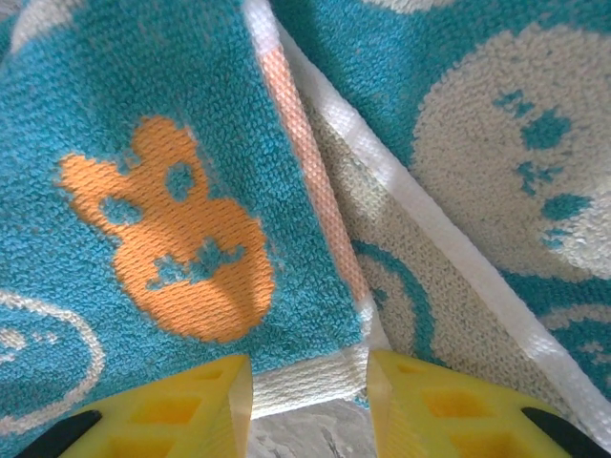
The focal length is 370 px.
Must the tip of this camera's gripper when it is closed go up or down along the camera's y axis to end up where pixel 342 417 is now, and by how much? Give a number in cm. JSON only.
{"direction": "down", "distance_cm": 1.8}

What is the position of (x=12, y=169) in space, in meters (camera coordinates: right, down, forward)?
(-0.069, -0.014, 0.086)

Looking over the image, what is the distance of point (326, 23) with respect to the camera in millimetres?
79

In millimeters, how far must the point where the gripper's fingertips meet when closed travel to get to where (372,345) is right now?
17

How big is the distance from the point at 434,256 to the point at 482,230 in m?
0.01

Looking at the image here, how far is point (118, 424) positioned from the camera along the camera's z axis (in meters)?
0.06

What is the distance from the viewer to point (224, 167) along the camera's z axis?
0.09m

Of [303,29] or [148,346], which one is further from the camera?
[148,346]

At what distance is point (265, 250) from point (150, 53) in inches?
1.94

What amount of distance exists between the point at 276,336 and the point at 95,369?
2.26 inches

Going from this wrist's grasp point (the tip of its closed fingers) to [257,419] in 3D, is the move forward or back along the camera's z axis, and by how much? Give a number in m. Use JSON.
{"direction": "forward", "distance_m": 0.022}

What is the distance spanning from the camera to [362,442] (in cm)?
10.4

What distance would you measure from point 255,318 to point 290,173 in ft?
0.13

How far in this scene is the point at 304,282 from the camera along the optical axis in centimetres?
9.1

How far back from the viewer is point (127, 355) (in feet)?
0.35

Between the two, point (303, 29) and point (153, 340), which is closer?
point (303, 29)

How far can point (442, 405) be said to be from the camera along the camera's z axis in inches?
2.86

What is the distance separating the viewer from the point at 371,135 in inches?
3.22

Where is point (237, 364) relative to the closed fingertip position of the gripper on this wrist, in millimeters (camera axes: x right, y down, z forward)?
(-17, -5, -10)

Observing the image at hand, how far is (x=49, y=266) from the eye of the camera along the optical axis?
0.316 ft

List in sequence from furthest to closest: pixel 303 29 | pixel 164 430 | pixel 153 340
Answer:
pixel 153 340 > pixel 303 29 > pixel 164 430

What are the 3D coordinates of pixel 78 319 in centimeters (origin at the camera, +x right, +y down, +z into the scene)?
(-6.4, 2.5, 10.4)

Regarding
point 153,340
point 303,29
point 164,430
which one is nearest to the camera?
point 164,430

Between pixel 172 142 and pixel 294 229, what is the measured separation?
0.111ft

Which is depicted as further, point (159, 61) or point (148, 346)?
point (148, 346)

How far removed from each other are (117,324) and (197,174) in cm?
5.1

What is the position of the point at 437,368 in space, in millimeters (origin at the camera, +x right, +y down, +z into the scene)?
(28, 30, 79)
